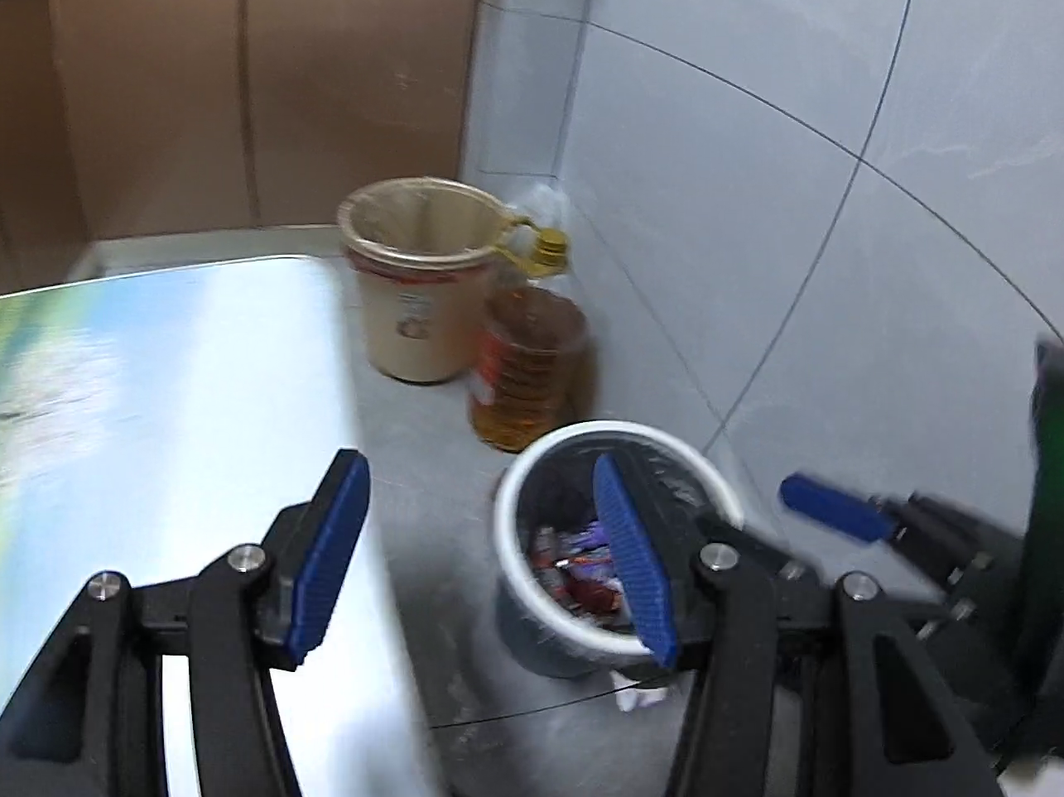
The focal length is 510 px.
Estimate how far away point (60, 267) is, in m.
0.809
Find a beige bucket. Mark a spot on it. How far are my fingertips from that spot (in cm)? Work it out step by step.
Where the fingertips would meet: pixel (483, 458), depth ≈ 13.1 cm
Beige bucket: pixel (459, 222), depth ≈ 88.6 cm
Ahead = object depth - fingertip depth = 88.6 - 13.1 = 75.5 cm
Right of the fingertips ≈ -4.2 cm
Down from the fingertips ≈ -21.7 cm
Total distance = √(ahead² + right² + down²) = √(75.5² + (-4.2)² + (-21.7)²) = 78.7 cm
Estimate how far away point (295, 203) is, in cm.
102.4
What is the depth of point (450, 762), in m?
0.418
